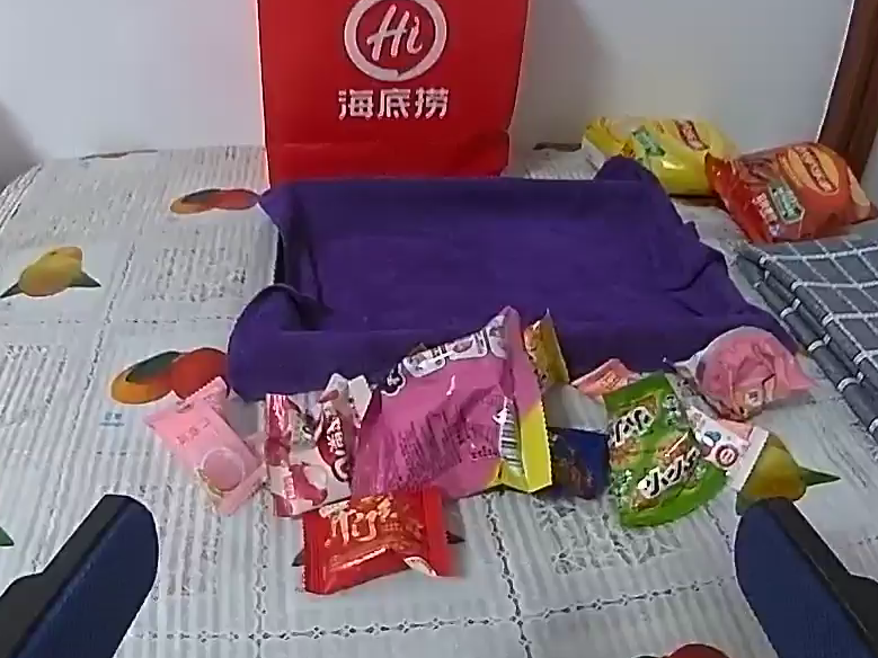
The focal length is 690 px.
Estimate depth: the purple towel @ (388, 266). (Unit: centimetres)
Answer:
approximately 52.6 centimetres
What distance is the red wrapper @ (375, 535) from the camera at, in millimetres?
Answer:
approximately 314 millimetres
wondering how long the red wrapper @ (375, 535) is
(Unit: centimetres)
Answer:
approximately 6.9 centimetres
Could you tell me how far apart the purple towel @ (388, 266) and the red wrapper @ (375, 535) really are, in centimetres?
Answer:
approximately 25.3 centimetres
